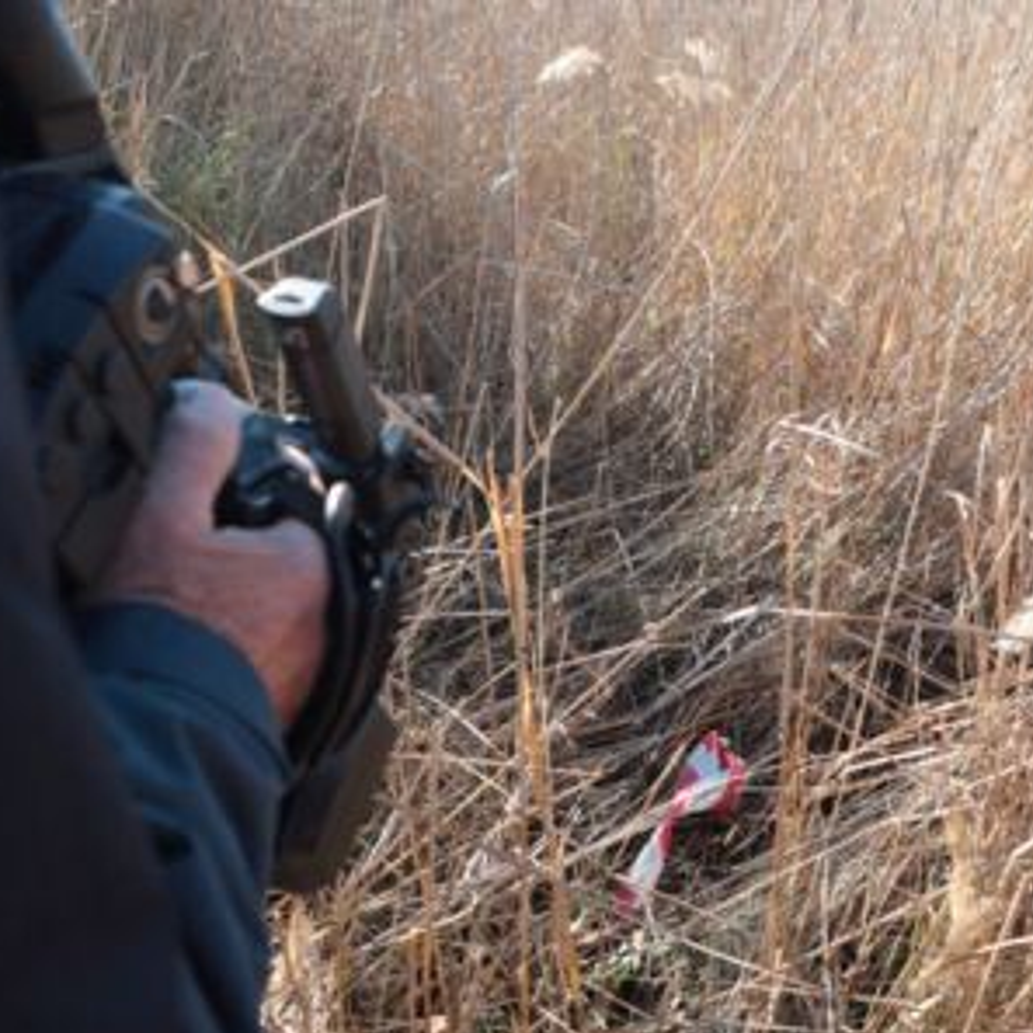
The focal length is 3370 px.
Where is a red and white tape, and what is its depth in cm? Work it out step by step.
Location: (690, 798)
Opposite edges: (620, 906), (728, 746)
Apparent span = √((728 - 620)² + (906 - 746)²) = 193 px
True span ≈ 25.0 cm
Depth = focal length · true span / apparent span = 3370 · 25.0 / 193 = 436.5 cm
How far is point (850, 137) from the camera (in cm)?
565.0
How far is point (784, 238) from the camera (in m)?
5.480
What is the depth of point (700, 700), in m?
4.869
